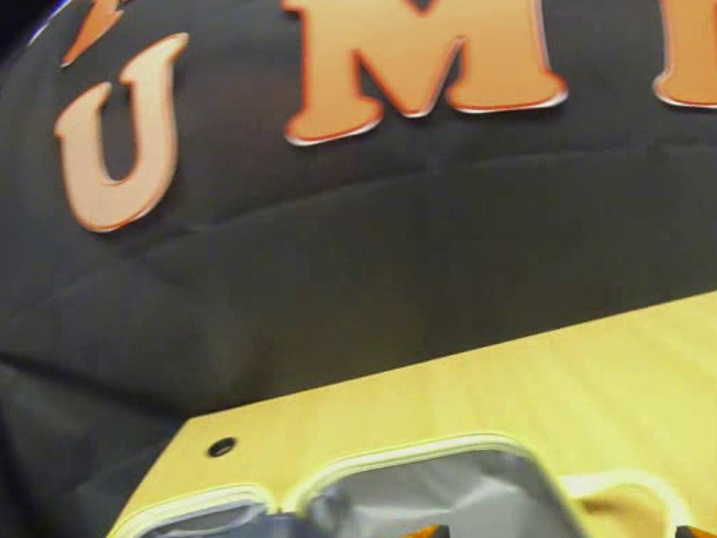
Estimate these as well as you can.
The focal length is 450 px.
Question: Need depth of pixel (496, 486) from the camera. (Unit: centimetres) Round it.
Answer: approx. 29 centimetres

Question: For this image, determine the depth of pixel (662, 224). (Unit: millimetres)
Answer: approx. 510 millimetres

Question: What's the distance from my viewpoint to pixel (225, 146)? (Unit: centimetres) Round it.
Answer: approx. 59 centimetres

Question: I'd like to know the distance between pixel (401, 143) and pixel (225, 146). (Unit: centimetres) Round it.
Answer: approx. 25 centimetres

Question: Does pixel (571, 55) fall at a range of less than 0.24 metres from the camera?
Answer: no

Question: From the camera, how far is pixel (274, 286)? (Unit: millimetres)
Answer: approx. 634 millimetres

